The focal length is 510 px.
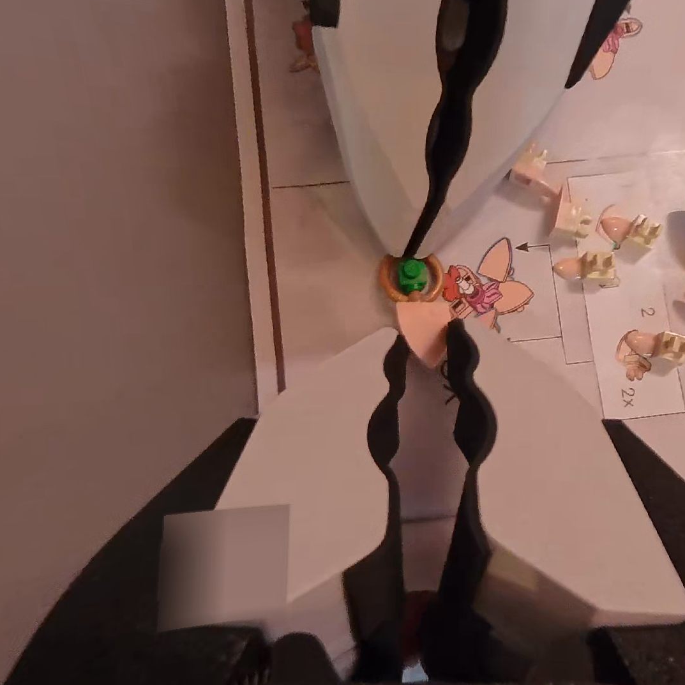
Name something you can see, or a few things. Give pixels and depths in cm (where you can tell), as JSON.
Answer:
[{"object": "petal", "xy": [421, 332], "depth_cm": 14.4}, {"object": "ring", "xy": [411, 278]}]

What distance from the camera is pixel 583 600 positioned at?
0.190 feet

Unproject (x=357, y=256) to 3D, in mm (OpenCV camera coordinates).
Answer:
(7, -25, 156)

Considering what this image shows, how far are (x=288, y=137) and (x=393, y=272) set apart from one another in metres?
0.053

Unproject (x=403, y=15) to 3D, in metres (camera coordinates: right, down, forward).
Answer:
(0.014, -0.065, 0.107)

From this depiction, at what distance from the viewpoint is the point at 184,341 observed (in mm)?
160

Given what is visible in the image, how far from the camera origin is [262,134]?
16.6 cm

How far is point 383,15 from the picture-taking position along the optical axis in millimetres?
106

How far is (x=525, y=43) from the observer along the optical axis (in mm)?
114

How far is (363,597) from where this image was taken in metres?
0.068

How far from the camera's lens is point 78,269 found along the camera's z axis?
16.8cm

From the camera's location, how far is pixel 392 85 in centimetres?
11.3
